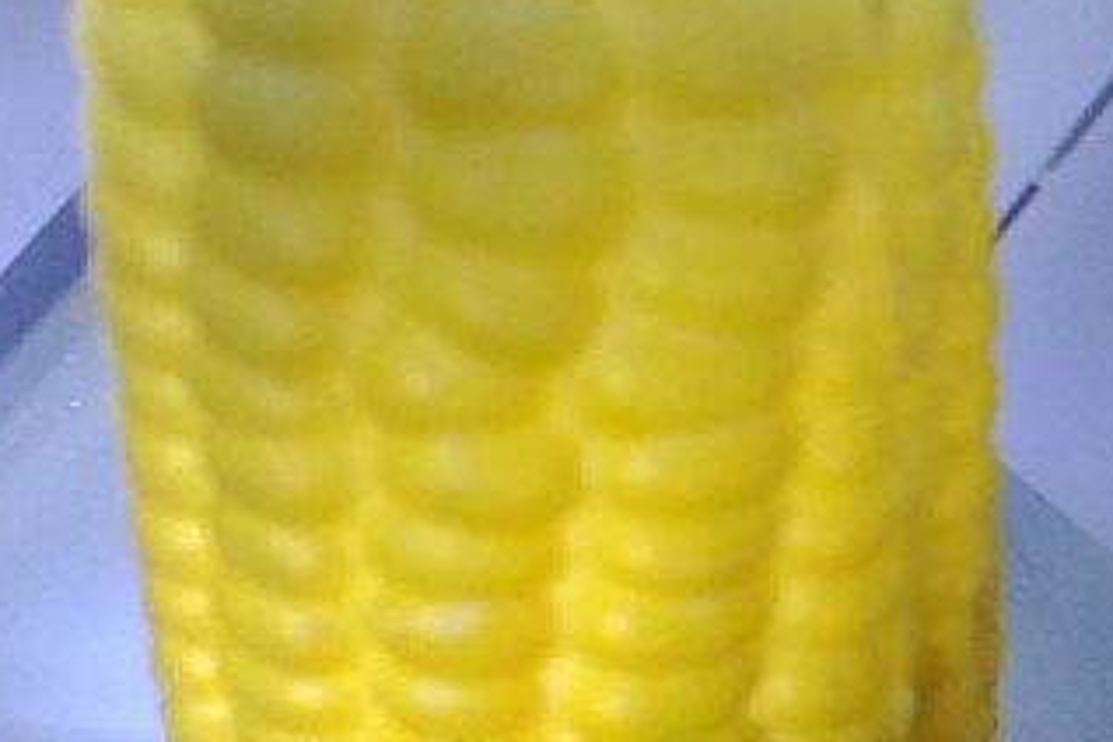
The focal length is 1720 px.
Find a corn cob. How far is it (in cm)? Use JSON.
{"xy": [540, 190], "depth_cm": 7.0}
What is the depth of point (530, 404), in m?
0.07
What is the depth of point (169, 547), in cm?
8.3
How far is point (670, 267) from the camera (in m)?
0.07
